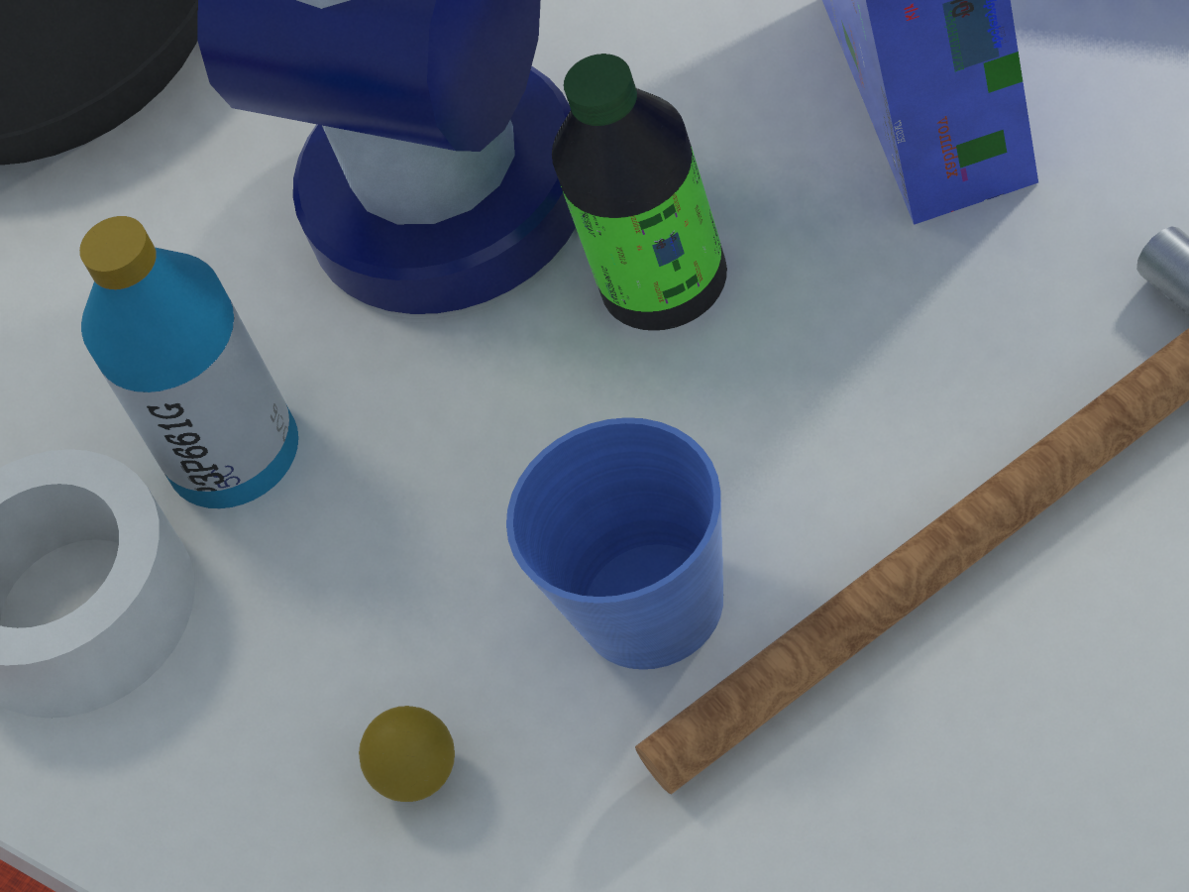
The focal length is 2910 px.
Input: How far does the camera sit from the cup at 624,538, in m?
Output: 1.28 metres
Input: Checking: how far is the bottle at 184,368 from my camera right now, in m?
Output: 1.27 metres
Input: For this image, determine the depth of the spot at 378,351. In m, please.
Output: 1.39 metres
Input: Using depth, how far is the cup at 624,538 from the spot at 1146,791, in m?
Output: 0.26 metres
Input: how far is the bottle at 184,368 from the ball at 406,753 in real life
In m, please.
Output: 0.20 metres
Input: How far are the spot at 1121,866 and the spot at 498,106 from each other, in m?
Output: 0.44 metres
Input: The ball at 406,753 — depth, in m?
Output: 1.22 metres
